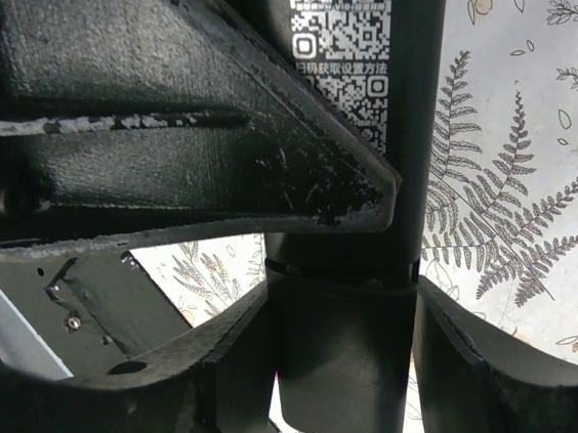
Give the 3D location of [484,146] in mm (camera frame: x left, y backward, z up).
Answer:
(-87, -190, 31)

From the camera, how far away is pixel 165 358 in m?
0.082

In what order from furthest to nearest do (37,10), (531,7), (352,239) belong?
(531,7) → (352,239) → (37,10)

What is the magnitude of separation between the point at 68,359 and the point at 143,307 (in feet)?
0.303

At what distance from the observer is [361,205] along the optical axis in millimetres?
90

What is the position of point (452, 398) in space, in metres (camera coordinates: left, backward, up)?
(-0.031, -0.081, -0.035)

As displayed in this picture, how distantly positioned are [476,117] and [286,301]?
0.419 ft

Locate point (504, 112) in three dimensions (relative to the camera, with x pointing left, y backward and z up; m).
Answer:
(-0.094, -0.183, 0.046)

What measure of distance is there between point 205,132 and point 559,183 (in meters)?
0.163

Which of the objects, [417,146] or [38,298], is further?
[38,298]

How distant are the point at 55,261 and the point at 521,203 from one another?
0.974 feet

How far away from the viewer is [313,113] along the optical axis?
0.270 feet

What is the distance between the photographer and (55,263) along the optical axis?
32.3cm

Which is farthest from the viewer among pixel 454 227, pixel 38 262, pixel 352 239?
pixel 38 262

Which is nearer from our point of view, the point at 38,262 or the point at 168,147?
the point at 168,147

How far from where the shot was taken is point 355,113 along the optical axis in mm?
90

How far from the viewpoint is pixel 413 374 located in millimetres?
227

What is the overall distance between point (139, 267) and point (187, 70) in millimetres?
239

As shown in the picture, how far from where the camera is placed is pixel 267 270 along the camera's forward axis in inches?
4.67

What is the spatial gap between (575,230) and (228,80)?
0.565 feet

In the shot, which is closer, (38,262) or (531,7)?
(531,7)

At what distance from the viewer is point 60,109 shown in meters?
0.081

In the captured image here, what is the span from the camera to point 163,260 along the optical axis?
0.288m
